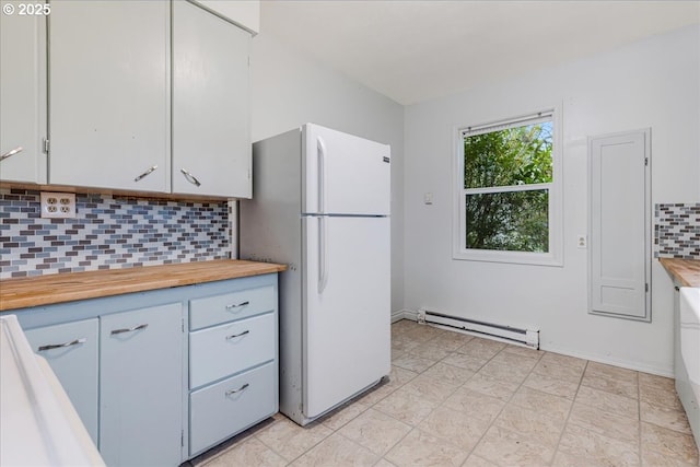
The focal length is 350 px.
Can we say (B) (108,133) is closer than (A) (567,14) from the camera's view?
Yes

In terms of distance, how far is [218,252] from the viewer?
226 centimetres

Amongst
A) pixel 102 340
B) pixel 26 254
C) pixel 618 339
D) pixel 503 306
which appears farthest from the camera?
pixel 503 306

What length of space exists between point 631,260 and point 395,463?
229 centimetres

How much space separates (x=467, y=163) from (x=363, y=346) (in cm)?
224

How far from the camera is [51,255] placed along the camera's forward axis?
1.62 meters

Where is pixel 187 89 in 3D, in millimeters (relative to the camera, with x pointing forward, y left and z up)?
(1740, 816, 726)

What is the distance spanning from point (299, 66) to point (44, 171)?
193 centimetres

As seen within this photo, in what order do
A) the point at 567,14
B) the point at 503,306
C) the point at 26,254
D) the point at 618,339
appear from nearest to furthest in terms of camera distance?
the point at 26,254, the point at 567,14, the point at 618,339, the point at 503,306

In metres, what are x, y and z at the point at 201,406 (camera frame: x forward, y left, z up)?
(1.59, 0.68, -0.80)

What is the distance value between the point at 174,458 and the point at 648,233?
3247 millimetres

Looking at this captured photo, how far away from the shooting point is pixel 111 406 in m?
1.32

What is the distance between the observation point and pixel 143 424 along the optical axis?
55.6 inches

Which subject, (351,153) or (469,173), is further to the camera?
(469,173)

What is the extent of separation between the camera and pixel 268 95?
2.53 m

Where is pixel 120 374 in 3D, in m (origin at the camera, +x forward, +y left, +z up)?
(1.34, 0.89, -0.55)

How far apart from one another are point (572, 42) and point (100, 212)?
10.8 ft

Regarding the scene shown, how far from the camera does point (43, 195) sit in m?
1.60

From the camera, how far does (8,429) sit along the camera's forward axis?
0.48 m

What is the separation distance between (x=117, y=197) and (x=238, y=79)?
916 mm

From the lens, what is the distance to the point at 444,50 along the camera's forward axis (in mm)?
2686

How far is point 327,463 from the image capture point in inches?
63.1
